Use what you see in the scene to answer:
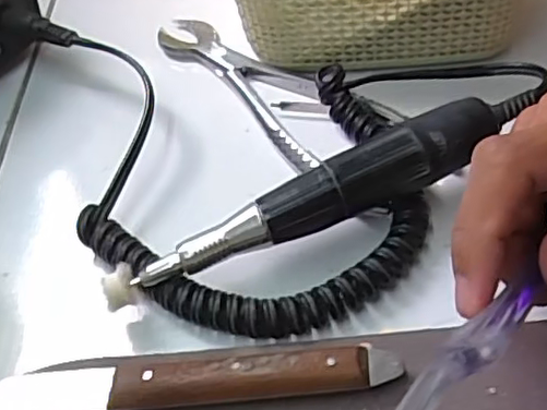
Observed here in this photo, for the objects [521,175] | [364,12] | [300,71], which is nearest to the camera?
[521,175]

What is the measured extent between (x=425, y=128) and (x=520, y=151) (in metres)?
0.094

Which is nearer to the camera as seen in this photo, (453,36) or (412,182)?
(412,182)

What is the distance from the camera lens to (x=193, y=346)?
0.269m

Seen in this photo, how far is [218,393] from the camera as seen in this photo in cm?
24.4

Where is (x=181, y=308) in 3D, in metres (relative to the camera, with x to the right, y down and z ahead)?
(-0.035, 0.040, 0.271)

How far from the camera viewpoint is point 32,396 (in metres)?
0.256

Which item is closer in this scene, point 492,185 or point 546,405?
point 492,185

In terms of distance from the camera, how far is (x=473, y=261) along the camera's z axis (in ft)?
0.595

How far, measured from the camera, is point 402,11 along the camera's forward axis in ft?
1.062

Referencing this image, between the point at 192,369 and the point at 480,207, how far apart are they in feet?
0.399

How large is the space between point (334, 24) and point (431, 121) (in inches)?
3.49

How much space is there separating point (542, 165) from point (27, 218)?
0.235 m

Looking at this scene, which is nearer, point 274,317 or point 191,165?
point 274,317

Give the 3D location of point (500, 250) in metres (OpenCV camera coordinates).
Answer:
(0.062, 0.012, 0.180)

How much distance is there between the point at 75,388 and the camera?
25.5 centimetres

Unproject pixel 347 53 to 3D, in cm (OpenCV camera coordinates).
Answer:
(3.9, -8.0, 34.8)

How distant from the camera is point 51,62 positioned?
401mm

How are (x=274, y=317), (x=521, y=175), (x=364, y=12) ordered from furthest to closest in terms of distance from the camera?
(x=364, y=12) → (x=274, y=317) → (x=521, y=175)

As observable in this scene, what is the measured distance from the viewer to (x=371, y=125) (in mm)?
316

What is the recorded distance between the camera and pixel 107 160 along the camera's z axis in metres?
0.344

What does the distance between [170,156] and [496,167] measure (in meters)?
0.198

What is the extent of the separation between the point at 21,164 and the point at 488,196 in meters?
0.247
